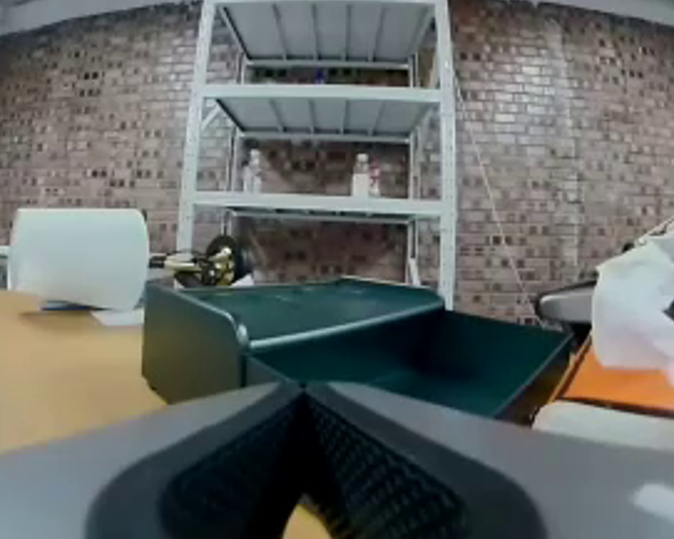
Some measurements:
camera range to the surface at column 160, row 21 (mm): 1861
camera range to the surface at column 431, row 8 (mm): 1301
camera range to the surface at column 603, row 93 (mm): 1902
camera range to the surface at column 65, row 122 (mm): 1891
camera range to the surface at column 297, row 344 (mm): 227
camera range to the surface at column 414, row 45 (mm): 1669
